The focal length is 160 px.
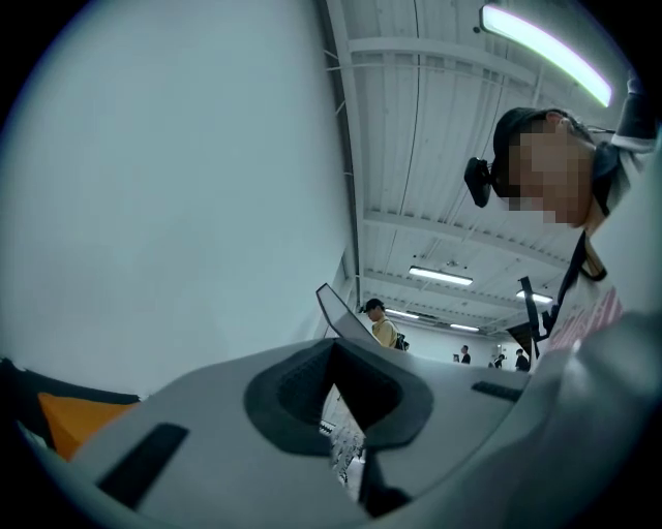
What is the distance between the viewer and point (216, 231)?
1.430 feet

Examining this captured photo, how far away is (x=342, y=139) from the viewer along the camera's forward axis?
1208 millimetres

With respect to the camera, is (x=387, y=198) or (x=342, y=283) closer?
(x=387, y=198)

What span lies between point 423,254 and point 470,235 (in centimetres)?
88.1

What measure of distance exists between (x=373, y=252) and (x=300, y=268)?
1919 millimetres

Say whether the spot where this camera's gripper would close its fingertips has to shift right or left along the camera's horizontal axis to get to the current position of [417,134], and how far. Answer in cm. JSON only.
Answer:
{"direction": "right", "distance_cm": 73.7}

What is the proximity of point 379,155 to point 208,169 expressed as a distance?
57.87 inches

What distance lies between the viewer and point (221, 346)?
514mm

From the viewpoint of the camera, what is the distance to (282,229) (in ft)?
2.516

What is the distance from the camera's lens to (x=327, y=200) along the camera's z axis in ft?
3.930

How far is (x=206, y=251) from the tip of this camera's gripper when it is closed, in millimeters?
507

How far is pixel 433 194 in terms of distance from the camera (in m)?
1.412

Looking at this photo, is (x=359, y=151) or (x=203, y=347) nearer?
(x=203, y=347)

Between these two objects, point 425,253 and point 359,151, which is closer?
point 359,151

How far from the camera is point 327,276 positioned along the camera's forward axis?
160.6 centimetres

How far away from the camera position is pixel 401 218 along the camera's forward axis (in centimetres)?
178.5

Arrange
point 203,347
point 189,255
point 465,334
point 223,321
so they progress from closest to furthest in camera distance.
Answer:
point 189,255 → point 203,347 → point 223,321 → point 465,334

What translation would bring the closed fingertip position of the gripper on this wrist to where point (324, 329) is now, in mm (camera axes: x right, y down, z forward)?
(-111, 1128, 2584)

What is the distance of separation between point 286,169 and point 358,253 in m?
2.089

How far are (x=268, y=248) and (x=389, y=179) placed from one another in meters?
1.452

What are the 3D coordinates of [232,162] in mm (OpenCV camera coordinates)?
(-321, -334, 410)

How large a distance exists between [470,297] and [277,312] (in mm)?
3742

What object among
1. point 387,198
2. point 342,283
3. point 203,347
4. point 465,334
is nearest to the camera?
point 203,347

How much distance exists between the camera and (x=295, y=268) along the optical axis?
37.96 inches

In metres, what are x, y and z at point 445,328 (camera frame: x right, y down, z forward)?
(3.694, 2.060, 4.119)

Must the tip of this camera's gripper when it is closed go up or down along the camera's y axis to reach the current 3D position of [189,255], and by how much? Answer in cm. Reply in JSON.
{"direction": "up", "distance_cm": 7.8}

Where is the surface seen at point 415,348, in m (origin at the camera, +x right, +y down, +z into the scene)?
(2.624, 2.616, 4.100)
